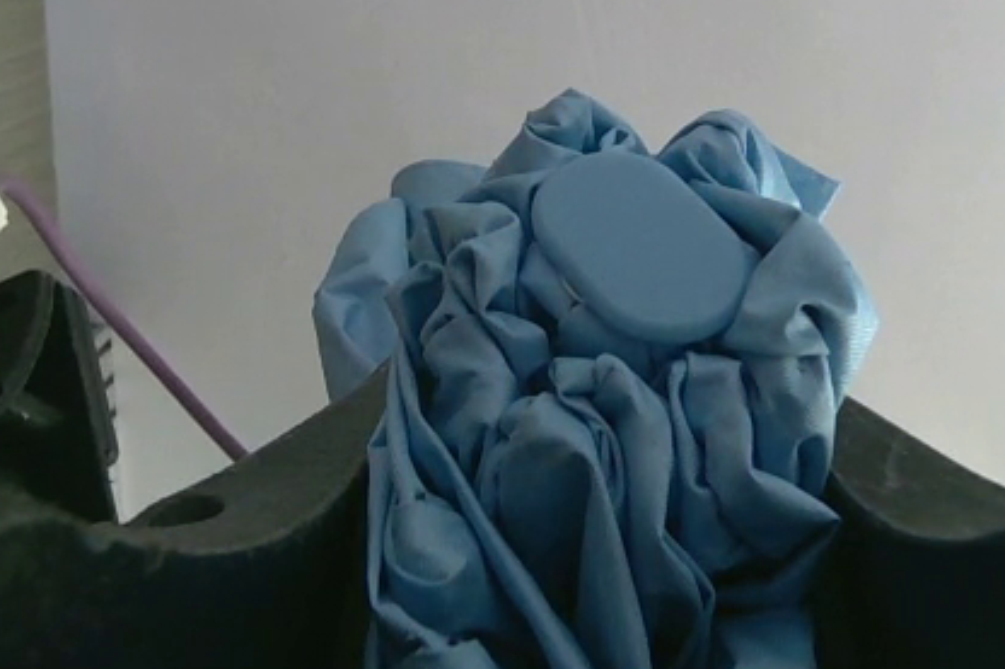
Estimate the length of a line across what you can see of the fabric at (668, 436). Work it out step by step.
Actual size ~ 4.3 cm
Edges: (378, 433), (833, 439)
Apparent size = sqrt((833 - 378)**2 + (439 - 433)**2) = 455 px
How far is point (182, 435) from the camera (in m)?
0.747
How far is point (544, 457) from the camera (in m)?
0.072
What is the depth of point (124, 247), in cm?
67.7
